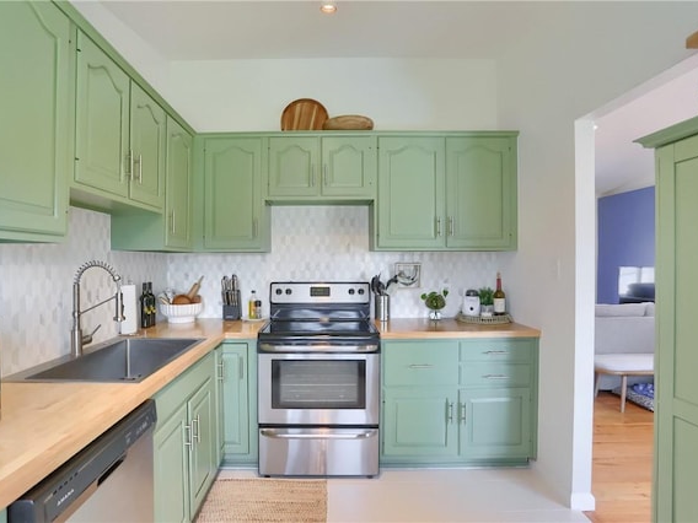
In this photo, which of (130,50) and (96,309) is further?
(130,50)

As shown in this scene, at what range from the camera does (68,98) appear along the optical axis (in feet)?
4.12

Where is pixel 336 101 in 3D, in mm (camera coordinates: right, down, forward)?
(-105, -1257, 2866)

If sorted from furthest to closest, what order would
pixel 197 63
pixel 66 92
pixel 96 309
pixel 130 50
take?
1. pixel 197 63
2. pixel 130 50
3. pixel 96 309
4. pixel 66 92

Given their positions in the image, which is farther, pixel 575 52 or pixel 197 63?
pixel 197 63

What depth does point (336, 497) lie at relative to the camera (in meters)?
2.11

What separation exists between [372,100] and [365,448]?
2.52 m

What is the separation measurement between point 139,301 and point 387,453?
191 cm

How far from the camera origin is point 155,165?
1960 millimetres

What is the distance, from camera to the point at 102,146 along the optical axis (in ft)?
4.77

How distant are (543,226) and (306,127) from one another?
1789 mm

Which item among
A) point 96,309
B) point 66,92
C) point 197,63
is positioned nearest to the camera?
point 66,92

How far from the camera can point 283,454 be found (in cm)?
226

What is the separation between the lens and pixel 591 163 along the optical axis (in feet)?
6.69

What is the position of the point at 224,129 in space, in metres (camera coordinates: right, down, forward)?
(-0.99, -1.04, 2.85)

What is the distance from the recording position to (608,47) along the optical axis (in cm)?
179

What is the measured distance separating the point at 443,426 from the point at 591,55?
2.26m

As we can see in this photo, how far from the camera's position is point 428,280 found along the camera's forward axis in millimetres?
2954

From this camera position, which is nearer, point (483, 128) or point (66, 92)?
point (66, 92)

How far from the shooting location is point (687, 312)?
3.68 feet

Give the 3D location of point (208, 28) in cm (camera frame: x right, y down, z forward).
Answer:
(-93, -154, 239)

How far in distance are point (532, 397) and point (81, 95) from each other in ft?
9.37

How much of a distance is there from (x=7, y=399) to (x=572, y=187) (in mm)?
2631
